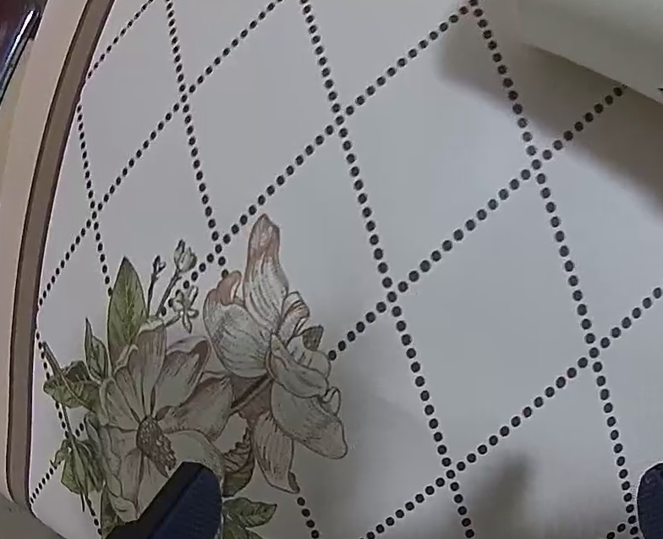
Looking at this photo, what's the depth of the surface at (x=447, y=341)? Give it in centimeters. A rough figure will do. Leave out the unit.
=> 17
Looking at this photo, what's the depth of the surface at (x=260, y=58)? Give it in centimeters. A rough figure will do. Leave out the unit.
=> 19
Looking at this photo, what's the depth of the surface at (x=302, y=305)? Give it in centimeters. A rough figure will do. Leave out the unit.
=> 18
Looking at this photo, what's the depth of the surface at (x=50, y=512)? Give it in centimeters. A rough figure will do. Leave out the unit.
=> 23
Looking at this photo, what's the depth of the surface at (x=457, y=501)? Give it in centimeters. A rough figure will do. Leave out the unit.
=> 16
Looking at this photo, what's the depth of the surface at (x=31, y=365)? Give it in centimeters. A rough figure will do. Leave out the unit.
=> 23
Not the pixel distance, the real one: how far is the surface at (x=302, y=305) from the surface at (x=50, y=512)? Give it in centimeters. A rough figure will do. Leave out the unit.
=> 19
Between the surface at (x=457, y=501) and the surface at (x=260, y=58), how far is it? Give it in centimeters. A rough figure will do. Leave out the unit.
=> 18
